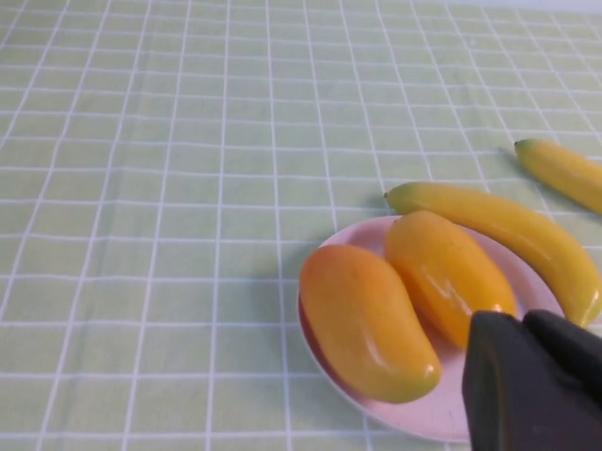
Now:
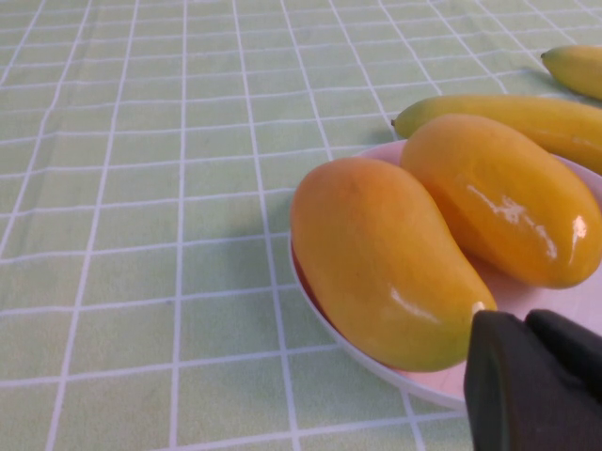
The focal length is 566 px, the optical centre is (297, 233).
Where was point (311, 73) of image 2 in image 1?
[327, 131]
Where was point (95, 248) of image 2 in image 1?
[154, 276]
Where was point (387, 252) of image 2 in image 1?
[363, 328]
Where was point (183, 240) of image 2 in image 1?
[218, 276]
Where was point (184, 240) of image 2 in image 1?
[219, 276]
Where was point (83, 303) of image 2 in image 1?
[147, 320]
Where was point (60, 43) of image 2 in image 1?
[121, 71]
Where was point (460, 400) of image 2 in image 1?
[394, 426]
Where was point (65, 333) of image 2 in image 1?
[135, 342]
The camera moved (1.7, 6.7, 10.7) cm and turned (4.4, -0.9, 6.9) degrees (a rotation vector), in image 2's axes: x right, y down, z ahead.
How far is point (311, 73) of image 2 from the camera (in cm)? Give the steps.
Same point in image 1: (327, 131)
Lens distortion: small
Without the rotation = (327, 131) rotated by (-4.4, 0.9, -6.9) degrees = (326, 172)
Parallax in y = 172 - 73 = 99 px
Pixels from centre = 172 - 233 = -61 px
Depth = (focal length * move down - pixels from centre * move ahead) / parallax = (566 * 6.7 - (-61) * 10.7) / 99 = (3792.2 - (-652.7)) / 99 = 4444.9 / 99 = 44.9 cm
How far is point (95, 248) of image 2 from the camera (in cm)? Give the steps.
Same point in image 1: (154, 276)
Lens distortion: small
Without the rotation = (154, 276) rotated by (-4.4, 0.9, -6.9) degrees = (171, 336)
Parallax in y = 336 - 248 = 88 px
Pixels from centre = 336 - 233 = 103 px
Depth = (focal length * move down - pixels from centre * move ahead) / parallax = (566 * 6.7 - 103 * 10.7) / 88 = (3792.2 - 1102.1) / 88 = 2690.1 / 88 = 30.6 cm
